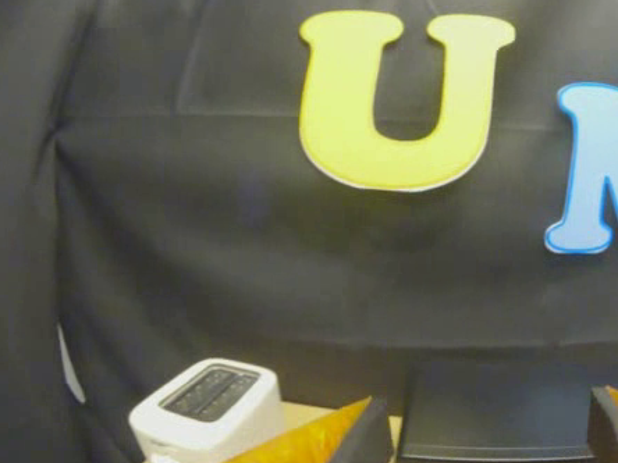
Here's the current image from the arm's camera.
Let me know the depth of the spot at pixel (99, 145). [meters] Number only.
0.821
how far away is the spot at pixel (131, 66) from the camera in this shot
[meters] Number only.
0.800
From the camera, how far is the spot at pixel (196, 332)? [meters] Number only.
0.842
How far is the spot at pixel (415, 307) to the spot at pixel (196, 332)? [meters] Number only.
0.428
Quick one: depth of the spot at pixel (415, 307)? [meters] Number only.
0.717
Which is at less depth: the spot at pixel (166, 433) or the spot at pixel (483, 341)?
spot at pixel (166, 433)
